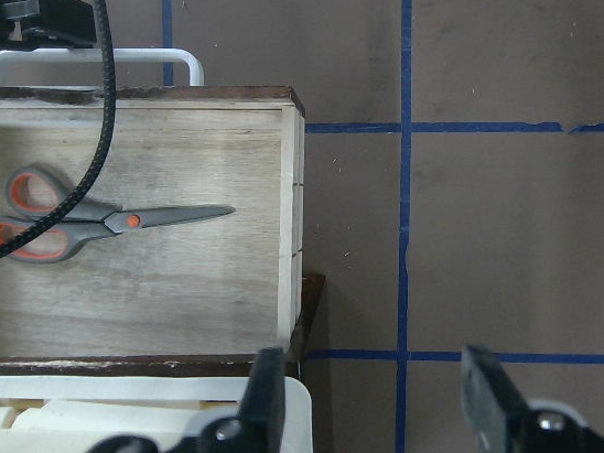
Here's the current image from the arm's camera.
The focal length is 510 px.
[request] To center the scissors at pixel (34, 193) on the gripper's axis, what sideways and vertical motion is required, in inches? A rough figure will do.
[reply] left 10, up 1
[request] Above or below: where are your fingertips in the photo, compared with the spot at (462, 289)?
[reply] below
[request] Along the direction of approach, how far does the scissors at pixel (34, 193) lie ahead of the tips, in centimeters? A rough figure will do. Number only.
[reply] 27
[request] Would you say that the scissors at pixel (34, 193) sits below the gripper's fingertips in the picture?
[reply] no
